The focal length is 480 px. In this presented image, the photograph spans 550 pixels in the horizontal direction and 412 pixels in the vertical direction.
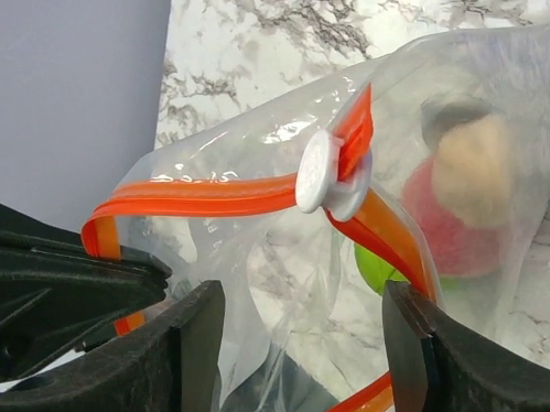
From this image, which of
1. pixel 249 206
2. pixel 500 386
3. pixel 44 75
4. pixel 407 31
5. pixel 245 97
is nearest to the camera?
pixel 500 386

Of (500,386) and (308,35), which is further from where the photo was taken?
(308,35)

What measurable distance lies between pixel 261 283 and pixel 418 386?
40.4 centimetres

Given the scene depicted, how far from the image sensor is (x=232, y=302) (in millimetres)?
532

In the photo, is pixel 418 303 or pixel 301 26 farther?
pixel 301 26

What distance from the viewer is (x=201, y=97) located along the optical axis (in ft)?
1.913

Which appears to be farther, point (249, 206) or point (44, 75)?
point (44, 75)

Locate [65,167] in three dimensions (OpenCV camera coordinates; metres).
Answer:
(-0.279, -0.050, 0.676)

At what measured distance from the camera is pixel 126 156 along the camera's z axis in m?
0.717

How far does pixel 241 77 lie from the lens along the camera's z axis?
1.688 feet

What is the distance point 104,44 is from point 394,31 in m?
0.434

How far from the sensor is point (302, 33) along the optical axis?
0.437 metres

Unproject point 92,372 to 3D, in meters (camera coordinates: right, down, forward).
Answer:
(-0.030, 0.028, 0.081)

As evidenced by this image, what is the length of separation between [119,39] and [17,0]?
117 mm

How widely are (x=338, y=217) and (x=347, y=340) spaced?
30.9 cm

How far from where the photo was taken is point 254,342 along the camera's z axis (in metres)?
0.503

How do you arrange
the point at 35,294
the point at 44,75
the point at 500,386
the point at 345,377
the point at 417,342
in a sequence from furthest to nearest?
the point at 44,75
the point at 345,377
the point at 35,294
the point at 417,342
the point at 500,386

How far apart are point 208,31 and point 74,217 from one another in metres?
0.330

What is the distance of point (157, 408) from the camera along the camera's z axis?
8.8cm

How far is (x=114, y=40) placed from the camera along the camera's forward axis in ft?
2.154

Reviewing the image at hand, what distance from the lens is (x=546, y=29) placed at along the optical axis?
0.863ft

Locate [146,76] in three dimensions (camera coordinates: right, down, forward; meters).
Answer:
(-0.176, -0.179, 0.693)

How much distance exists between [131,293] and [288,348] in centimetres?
32.4
